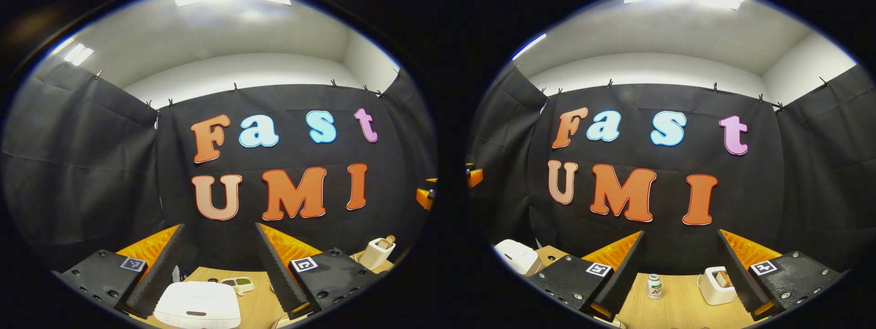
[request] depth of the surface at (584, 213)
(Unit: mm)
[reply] About 747 millimetres
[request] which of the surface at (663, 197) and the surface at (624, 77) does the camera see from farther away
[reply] The surface at (624, 77)
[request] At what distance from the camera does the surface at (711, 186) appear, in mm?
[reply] About 718 millimetres
